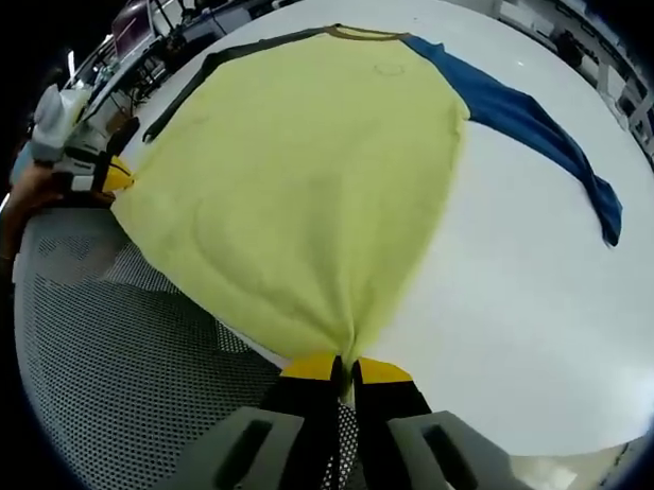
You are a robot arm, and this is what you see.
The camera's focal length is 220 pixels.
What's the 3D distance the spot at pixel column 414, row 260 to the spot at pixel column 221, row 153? ~190 mm
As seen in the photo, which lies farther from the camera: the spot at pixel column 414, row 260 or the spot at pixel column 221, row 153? the spot at pixel column 221, row 153
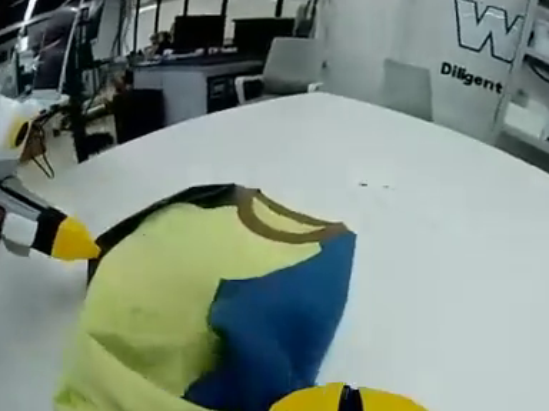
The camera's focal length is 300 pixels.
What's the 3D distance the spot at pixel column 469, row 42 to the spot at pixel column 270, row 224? ~2517 mm
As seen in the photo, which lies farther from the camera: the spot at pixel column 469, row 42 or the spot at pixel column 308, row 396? the spot at pixel column 469, row 42
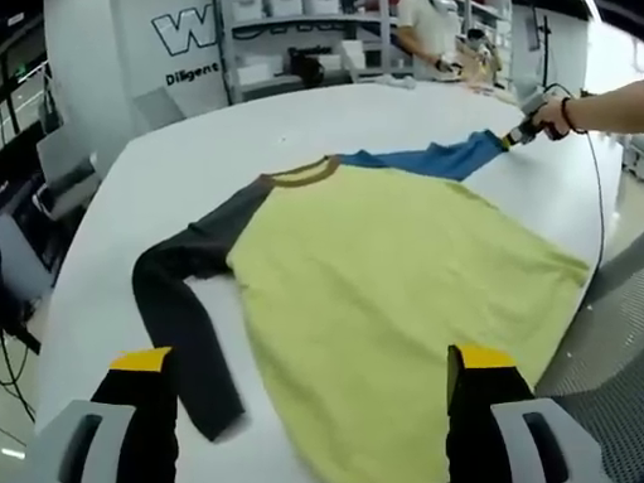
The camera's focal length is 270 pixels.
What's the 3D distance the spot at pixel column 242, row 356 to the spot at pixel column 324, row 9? ~2506 mm
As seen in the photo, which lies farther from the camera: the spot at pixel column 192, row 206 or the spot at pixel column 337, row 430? the spot at pixel column 192, row 206
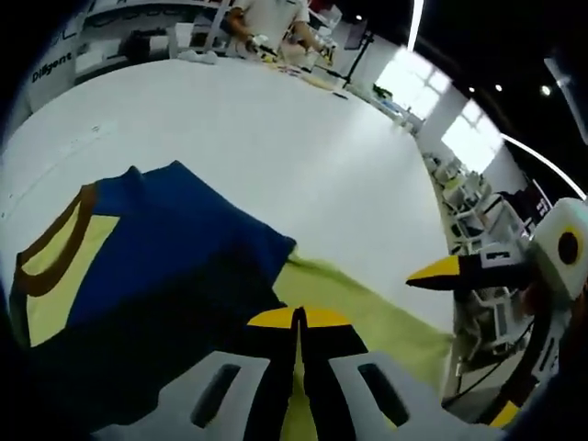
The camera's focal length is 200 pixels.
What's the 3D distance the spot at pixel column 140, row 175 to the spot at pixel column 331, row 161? ~270 mm
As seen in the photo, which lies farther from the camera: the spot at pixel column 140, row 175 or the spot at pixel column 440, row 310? the spot at pixel column 440, row 310
